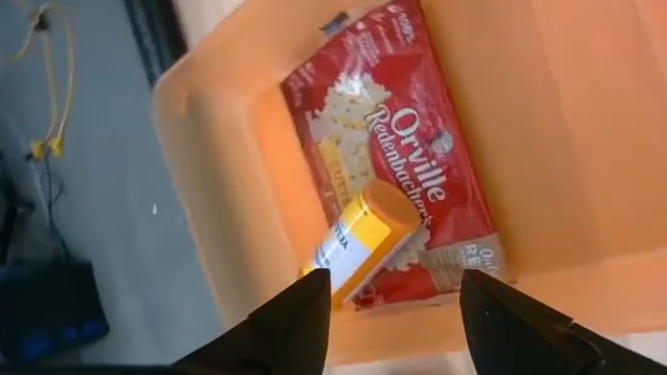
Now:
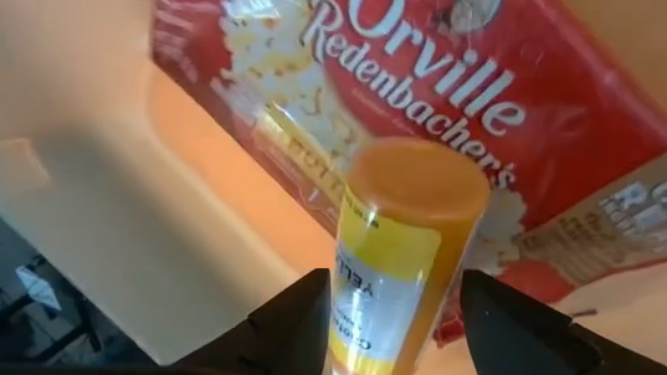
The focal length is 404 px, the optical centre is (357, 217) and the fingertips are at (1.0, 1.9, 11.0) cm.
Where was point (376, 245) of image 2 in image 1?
[360, 224]
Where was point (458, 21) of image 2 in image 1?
[434, 146]
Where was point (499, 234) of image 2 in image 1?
[414, 247]
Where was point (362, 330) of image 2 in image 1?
[330, 261]
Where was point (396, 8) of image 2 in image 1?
[413, 128]
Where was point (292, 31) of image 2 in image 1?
[362, 111]
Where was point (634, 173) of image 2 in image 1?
[475, 239]
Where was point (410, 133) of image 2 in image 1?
[393, 183]
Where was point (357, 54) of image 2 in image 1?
[387, 137]
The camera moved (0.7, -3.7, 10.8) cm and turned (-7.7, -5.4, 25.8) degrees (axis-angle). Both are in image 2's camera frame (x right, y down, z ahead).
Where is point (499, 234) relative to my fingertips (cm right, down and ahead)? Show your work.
Match in image 1: (414, 247)
Lens distortion: small
Without the rotation = (414, 247) rotated by (7.7, 5.4, -25.8) degrees = (448, 157)
Disparity in y = 157 − 234 = -77 px
Pixels from centre = 157 − 217 = -60 px
Depth = (focal length × move down − pixels from centre × move ahead) ÷ disparity = (404 × (-3.7) − (-60) × 10.8) ÷ (-77) = (-1494.8 − (-648)) ÷ (-77) = -846.8 ÷ (-77) = 11.0 cm
Right of the camera = (x − centre x) × depth ÷ focal length = (499 − 357) × 11.0 ÷ 404 = 3.9 cm
Down from the camera = (y − centre y) × depth ÷ focal length = (234 − 217) × 11.0 ÷ 404 = 0.5 cm
Offset = (right, down, depth) − fingertips = (3.9, 0.5, 11.0) − (1.0, 1.9, 11.0) = (2.9, -1.4, 0.0) cm
Between the fingers? maybe
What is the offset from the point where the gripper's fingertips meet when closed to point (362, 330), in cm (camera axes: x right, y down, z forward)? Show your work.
Match in image 1: (330, 261)
Lens distortion: small
Without the rotation = (330, 261) rotated by (7.7, 5.4, -25.8) degrees = (377, 207)
Disparity in y = 207 − 330 = -123 px
Pixels from centre = 207 − 217 = -10 px
Depth = (focal length × move down − pixels from centre × move ahead) ÷ disparity = (404 × (-3.7) − (-10) × 10.8) ÷ (-123) = (-1494.8 − (-108)) ÷ (-123) = -1386.8 ÷ (-123) = 11.3 cm
Right of the camera = (x − centre x) × depth ÷ focal length = (362 − 357) × 11.3 ÷ 404 = 0.1 cm
Down from the camera = (y − centre y) × depth ÷ focal length = (330 − 217) × 11.3 ÷ 404 = 3.2 cm
Offset = (right, down, depth) − fingertips = (0.1, 3.2, 11.3) − (1.0, 1.9, 11.0) = (-0.9, 1.3, 0.3) cm
Between the fingers? maybe
